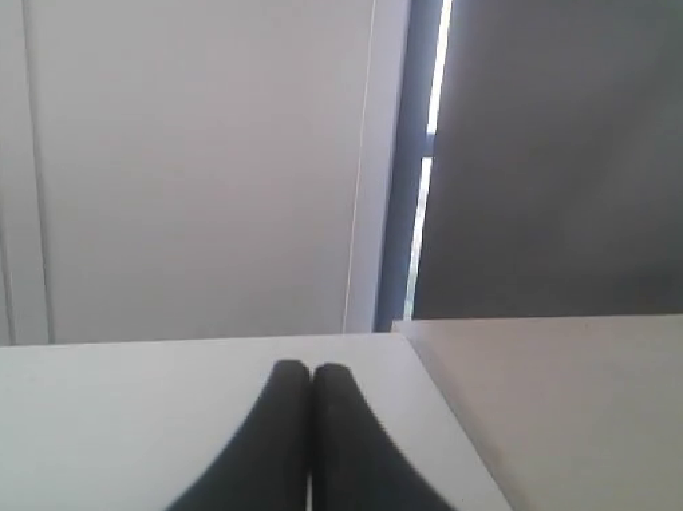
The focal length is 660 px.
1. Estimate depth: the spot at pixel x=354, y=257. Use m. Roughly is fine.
0.99 m.
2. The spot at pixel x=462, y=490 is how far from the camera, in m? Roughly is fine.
0.55 m.
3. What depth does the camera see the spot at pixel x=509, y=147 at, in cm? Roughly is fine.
95 cm.
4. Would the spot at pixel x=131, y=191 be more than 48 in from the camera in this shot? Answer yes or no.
No.
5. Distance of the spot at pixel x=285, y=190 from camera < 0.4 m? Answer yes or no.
No.
